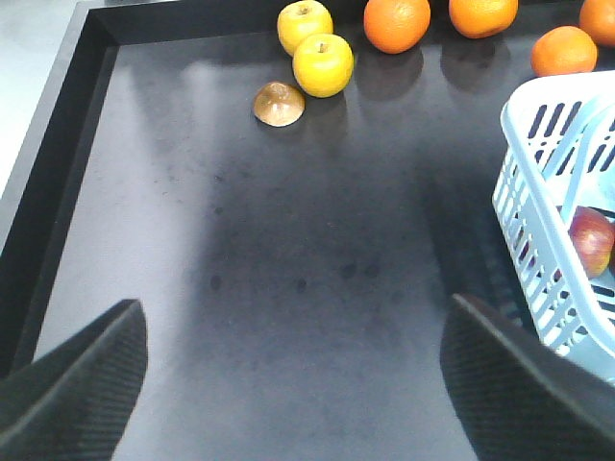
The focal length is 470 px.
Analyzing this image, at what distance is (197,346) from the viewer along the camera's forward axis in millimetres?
466

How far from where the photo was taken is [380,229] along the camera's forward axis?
52.8 centimetres

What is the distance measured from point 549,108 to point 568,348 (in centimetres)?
21.8

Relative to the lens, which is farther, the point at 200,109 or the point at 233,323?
the point at 200,109

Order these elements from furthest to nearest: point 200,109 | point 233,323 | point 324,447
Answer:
point 200,109, point 233,323, point 324,447

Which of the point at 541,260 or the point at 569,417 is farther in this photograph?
the point at 541,260

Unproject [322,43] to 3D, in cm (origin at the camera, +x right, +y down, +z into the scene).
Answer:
(3.7, -22.0, 61.6)

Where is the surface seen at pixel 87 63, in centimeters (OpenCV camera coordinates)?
(-28.7, -21.0, 67.4)

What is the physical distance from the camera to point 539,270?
419 mm

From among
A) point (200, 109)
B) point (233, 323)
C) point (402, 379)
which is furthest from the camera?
point (200, 109)

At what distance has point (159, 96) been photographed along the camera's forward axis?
2.224 ft

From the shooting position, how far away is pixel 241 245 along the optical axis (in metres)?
0.53

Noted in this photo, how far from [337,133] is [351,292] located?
22.3 cm

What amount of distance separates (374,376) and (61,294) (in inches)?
13.12

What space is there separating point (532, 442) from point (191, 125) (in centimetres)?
60.6

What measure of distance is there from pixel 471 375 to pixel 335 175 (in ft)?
1.56

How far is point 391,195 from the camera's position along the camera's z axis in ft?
1.82

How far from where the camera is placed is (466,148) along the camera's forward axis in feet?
1.92

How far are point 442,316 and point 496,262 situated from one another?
8.4 cm

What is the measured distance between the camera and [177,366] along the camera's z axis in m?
0.46

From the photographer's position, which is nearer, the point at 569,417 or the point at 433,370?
the point at 569,417

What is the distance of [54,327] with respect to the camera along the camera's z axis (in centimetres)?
49.0

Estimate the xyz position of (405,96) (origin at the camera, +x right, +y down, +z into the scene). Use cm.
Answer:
(15.1, -15.8, 64.3)
